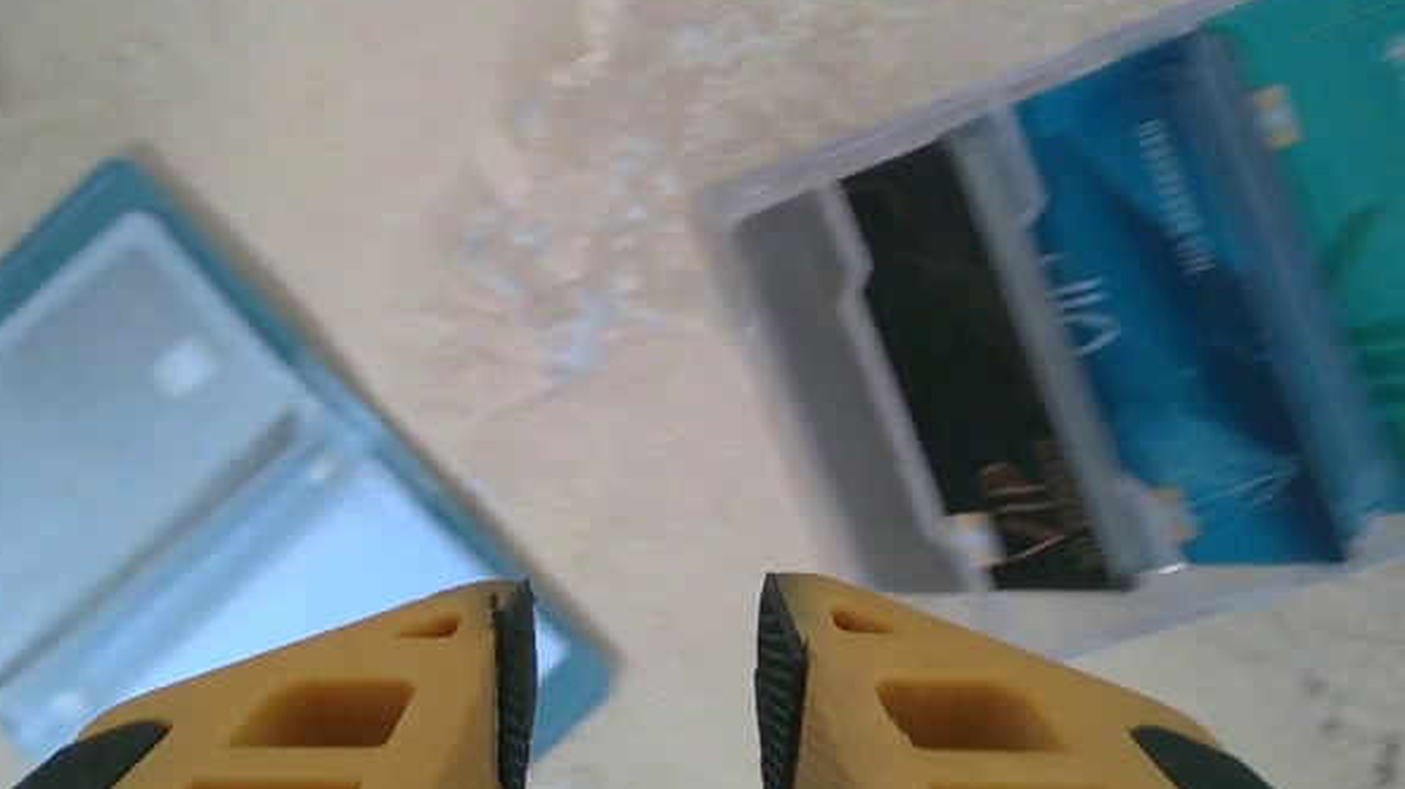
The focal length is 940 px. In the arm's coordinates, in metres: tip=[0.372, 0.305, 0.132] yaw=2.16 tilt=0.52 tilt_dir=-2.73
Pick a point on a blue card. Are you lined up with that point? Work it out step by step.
Blue card: pixel (1145, 266)
Going straight down, the gripper lands at: (600, 454)
Error right in the picture: about 0.095 m
Error up in the picture: about 0.040 m
Picture right, in the arm's axes = (cos(yaw), sin(yaw)) = (cos(2.16), sin(2.16)) = (-0.556, 0.831)
Picture up, in the arm's axes = (-sin(yaw), cos(yaw)) = (-0.831, -0.556)
Move = error right * picture right + error up * picture up = 0.095 * (-0.556, 0.831) + 0.040 * (-0.831, -0.556) = (-0.086, 0.057) m
New position = tip + move = (0.372, 0.305) + (-0.086, 0.057) = (0.286, 0.362) m
Distance to move = sqrt((-0.086)^2 + 0.057^2) = 0.103 m
Lined up (within 0.02 m)? 0.103 >= 0.02, so no
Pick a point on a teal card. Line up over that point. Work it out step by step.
Teal card: pixel (1335, 148)
Going straight down, the gripper lands at: (600, 454)
Error right in the picture: about 0.124 m
Error up in the picture: about 0.059 m
Picture right, in the arm's axes = (cos(yaw), sin(yaw)) = (cos(2.16), sin(2.16)) = (-0.556, 0.831)
Picture up, in the arm's axes = (-sin(yaw), cos(yaw)) = (-0.831, -0.556)
Move = error right * picture right + error up * picture up = 0.124 * (-0.556, 0.831) + 0.059 * (-0.831, -0.556) = (-0.118, 0.070) m
New position = tip + move = (0.372, 0.305) + (-0.118, 0.070) = (0.254, 0.375) m
Distance to move = sqrt((-0.118)^2 + 0.070^2) = 0.137 m
Lined up to begin with (within 0.02 m)? 0.137 >= 0.02, so no
